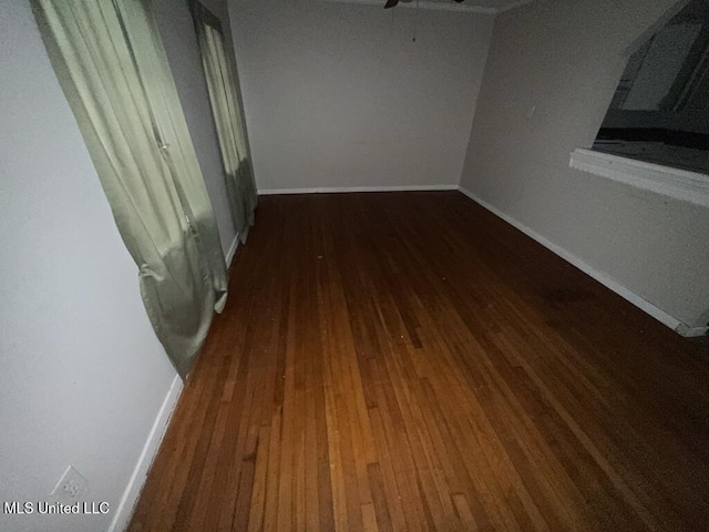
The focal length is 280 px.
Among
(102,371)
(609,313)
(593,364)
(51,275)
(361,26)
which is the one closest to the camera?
(51,275)

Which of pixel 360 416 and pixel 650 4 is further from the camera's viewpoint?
pixel 650 4

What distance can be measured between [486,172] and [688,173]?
2208 mm

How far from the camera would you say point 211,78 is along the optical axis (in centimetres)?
214

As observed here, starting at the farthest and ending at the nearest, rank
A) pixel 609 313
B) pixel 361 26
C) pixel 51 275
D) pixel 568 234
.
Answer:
pixel 361 26
pixel 568 234
pixel 609 313
pixel 51 275

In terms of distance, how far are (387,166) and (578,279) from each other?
283 cm

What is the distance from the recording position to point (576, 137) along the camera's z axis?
257cm

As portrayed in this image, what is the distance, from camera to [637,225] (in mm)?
2141

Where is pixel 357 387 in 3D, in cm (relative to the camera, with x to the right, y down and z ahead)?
(1, 65, 152)

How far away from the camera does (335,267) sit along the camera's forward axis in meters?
2.52

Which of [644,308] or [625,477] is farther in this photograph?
[644,308]

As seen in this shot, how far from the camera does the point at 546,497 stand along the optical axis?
1134 mm

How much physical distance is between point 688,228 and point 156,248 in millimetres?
3064

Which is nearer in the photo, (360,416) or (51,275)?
(51,275)

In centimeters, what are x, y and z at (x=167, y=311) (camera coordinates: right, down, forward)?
(-84, 21, 127)

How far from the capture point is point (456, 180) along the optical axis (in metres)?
4.58

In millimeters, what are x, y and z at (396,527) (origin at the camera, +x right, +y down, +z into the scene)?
(152, 957, 1039)

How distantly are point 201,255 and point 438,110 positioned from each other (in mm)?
3790

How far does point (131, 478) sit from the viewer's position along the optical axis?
1.09m

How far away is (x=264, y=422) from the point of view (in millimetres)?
1345

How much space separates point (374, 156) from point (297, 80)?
4.57ft

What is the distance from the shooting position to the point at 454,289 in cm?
229

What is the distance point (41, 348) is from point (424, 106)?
4379mm
